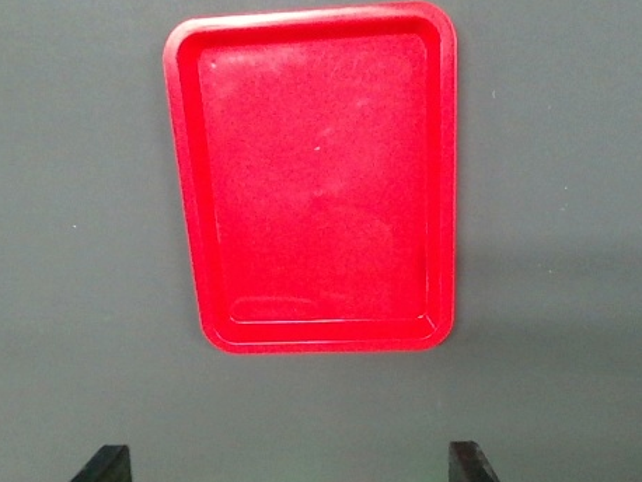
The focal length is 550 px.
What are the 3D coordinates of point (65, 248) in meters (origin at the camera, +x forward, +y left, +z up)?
(0.600, 0.282, -0.009)

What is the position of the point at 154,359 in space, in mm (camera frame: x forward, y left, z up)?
(627, 193, -138)

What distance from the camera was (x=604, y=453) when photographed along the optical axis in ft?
2.00

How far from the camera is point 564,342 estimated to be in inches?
22.75

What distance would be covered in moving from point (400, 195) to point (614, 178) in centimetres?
20.9

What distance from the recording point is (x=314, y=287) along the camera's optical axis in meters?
0.59

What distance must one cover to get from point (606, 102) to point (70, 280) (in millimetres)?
585

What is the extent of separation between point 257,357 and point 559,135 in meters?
0.39

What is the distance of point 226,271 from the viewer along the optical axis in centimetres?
58.9

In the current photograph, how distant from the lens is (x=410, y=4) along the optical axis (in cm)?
48.9

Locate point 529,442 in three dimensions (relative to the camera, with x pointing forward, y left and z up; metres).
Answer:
(0.612, -0.242, -0.234)

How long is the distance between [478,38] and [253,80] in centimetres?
21.5

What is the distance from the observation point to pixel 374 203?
556mm

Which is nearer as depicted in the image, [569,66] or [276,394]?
[569,66]

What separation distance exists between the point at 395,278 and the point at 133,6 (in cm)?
37.0

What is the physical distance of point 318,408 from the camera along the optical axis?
62.5cm

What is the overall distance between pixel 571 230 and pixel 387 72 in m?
0.24

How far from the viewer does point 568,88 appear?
20.18 inches

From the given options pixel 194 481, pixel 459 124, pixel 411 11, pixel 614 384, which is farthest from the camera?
pixel 194 481

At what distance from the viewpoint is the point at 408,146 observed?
21.21 inches

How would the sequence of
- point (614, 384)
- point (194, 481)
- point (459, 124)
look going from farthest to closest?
point (194, 481) → point (614, 384) → point (459, 124)

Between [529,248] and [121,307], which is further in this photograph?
[121,307]

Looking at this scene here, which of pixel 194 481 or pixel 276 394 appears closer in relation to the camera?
pixel 276 394
